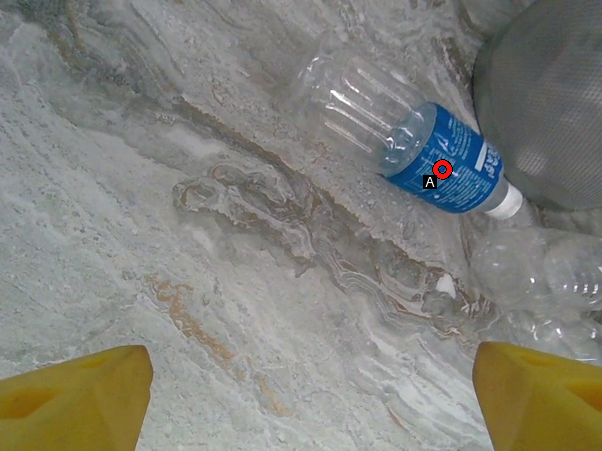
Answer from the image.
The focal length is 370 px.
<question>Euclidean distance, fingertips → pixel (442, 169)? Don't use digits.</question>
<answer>twenty centimetres</answer>
